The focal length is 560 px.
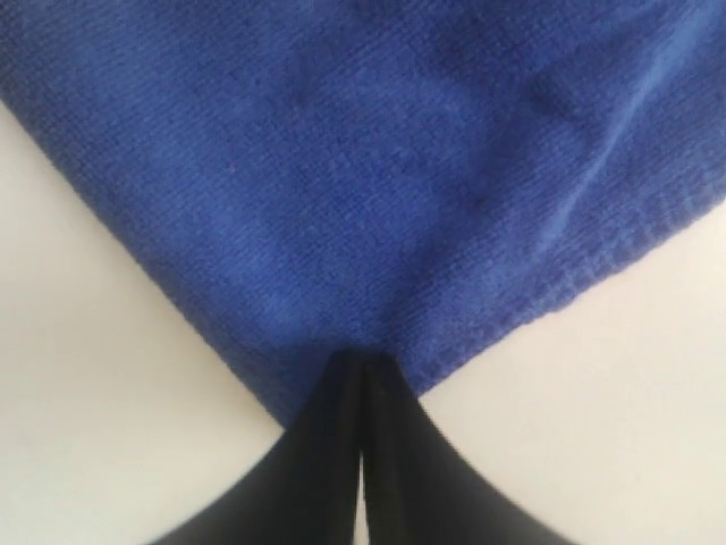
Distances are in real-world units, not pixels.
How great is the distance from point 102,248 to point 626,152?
10.8 cm

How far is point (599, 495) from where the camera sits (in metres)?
0.132

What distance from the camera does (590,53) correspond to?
0.104 metres

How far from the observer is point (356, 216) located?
11.1cm

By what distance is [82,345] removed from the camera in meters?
0.122

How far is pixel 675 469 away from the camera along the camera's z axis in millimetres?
130

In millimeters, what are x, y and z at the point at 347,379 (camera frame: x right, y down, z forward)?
(-3, 24, 101)

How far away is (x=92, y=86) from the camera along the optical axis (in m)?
0.102

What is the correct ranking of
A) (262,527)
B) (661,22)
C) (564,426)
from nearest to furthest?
(262,527) < (661,22) < (564,426)

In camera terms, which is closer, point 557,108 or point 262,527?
point 262,527

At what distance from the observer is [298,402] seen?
0.116 m

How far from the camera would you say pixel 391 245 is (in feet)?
0.367

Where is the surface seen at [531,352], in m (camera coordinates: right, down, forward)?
(0.037, 0.023, 0.124)

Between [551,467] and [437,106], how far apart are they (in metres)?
0.086

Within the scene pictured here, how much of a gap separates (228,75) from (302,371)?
60mm

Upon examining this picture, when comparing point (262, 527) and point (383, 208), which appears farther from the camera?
point (383, 208)

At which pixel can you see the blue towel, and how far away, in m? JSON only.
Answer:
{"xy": [373, 169], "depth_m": 0.109}

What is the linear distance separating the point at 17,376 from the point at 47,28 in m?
0.074
